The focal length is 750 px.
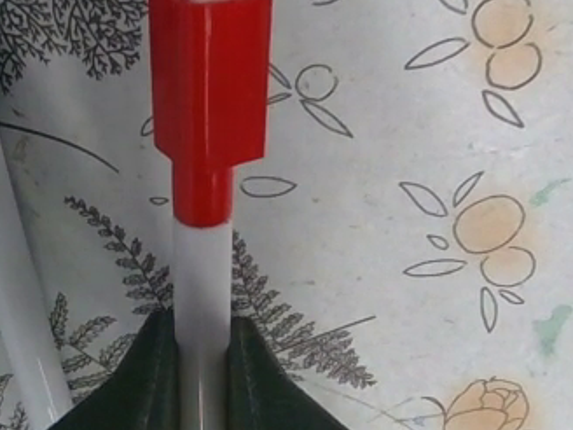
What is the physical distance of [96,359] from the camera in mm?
154

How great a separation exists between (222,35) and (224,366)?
0.06 metres

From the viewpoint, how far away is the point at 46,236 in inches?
5.58

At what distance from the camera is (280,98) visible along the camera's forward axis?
0.13m

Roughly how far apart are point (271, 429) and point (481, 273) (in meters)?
0.07

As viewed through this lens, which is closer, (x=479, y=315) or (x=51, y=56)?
(x=51, y=56)

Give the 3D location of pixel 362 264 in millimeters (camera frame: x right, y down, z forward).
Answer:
(14, 10, 144)

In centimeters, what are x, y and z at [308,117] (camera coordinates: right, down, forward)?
(0.3, -1.7, 13.2)

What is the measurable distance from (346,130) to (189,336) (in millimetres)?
45

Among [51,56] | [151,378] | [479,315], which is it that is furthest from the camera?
[479,315]

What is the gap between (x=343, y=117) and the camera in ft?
0.43

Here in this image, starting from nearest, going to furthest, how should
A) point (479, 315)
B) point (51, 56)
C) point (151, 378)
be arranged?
point (151, 378), point (51, 56), point (479, 315)

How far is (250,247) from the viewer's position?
0.14m

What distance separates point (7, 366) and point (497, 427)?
0.342 feet

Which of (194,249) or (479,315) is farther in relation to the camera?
(479,315)

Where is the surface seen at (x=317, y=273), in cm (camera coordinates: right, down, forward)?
(0.6, 1.1, 14.5)

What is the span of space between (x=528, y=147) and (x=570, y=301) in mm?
33

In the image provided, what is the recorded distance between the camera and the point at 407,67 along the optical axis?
129 mm

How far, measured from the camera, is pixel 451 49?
12.8 cm

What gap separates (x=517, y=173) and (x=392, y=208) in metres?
0.02

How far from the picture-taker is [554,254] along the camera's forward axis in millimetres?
144

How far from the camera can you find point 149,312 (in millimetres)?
149

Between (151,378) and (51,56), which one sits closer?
(151,378)
